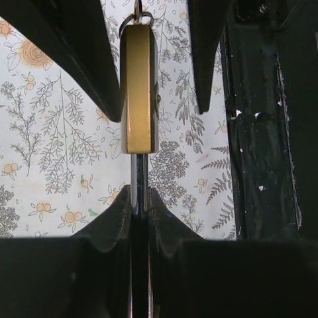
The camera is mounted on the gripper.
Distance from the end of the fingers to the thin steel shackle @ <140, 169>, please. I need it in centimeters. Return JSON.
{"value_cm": 6}
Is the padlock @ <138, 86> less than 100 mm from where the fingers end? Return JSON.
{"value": true}
